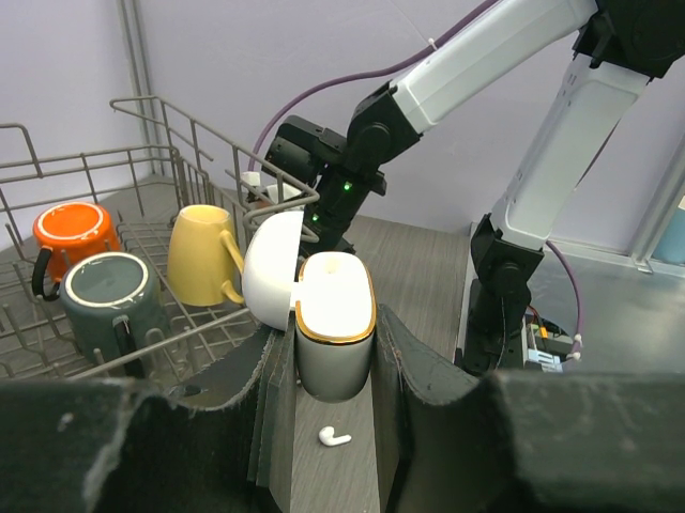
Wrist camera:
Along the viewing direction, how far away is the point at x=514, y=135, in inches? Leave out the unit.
28.4

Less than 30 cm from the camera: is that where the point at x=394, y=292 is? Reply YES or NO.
NO

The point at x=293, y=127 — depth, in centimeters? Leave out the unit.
43.4

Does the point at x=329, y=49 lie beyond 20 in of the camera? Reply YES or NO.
YES

